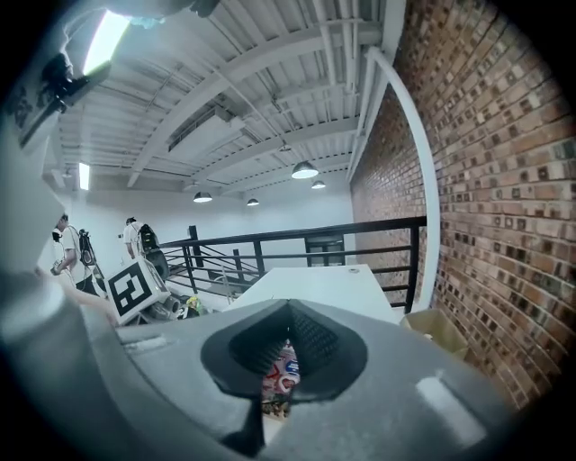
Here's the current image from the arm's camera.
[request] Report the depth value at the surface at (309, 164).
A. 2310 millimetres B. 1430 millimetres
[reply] A.
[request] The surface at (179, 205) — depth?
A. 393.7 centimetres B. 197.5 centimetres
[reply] A.
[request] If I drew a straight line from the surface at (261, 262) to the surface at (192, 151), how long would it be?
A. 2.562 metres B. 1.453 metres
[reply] A.
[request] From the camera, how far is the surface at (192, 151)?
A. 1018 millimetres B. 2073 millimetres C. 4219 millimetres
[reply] B.
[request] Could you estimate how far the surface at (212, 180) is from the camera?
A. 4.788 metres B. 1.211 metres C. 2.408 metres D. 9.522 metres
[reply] A.
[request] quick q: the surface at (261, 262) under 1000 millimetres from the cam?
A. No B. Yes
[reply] A.
